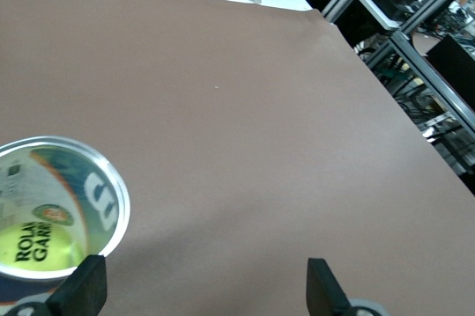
Question: how far ahead along the gripper direction is the can located at (x=44, y=183)
Give it in millimeters. Digits only.
Answer: 43

Question: Along the gripper's own up/down axis, how far is the can located at (x=44, y=183) from the gripper's pointing line? Give it in millimeters.
Answer: 37 up

Question: Right or left: which way to slide the gripper toward the fuzzy yellow-green tennis ball located at (x=33, y=246)?
Answer: left

Question: For the can located at (x=44, y=183), what's the left/right correction for the gripper? Give it in millimeters.
Answer: 100 to the left

Question: Tell me the distance from the camera to the fuzzy yellow-green tennis ball located at (x=33, y=246). Give it in millimeters. Digits only.
Answer: 212

